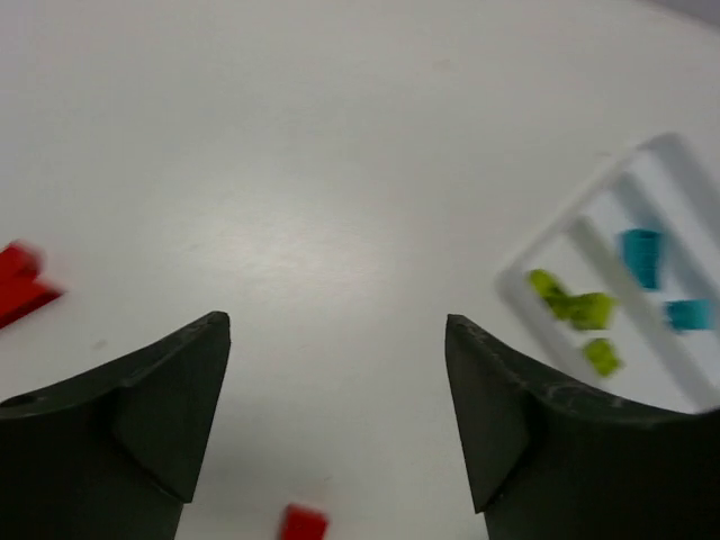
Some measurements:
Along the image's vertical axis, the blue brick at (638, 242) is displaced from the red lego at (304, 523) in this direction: up.
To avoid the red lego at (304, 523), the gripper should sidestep right.
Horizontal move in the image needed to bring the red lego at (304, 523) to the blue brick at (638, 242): right.
